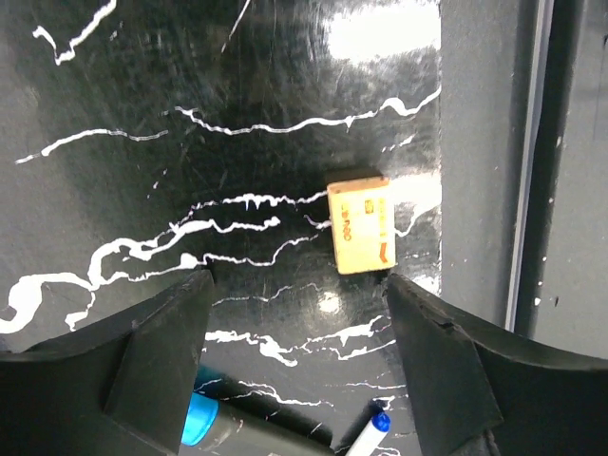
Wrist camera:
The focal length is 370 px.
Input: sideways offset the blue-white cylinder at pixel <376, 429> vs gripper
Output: Right 1.5in
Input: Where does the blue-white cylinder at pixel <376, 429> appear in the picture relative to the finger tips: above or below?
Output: Below
